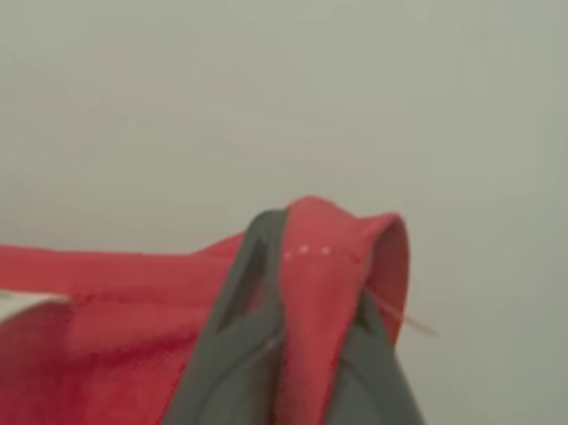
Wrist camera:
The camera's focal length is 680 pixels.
From the lens, the spot at pixel (x=501, y=126) is about 35.3 cm away.
From where the picture was taken, the spot at pixel (x=560, y=298) is about 37.2 cm away.
From the viewpoint of this photo, the spot at pixel (x=412, y=94) is 35.3 cm away.
Seen from the camera, the spot at pixel (x=450, y=310) lies at a depth of 37.6 cm.
The real-world distance between the spot at pixel (x=412, y=94) and the spot at pixel (x=498, y=161) is approximately 6.0 cm.
The 3D distance between the spot at pixel (x=531, y=146) and the spot at pixel (x=501, y=126) comes to 2.0 cm.
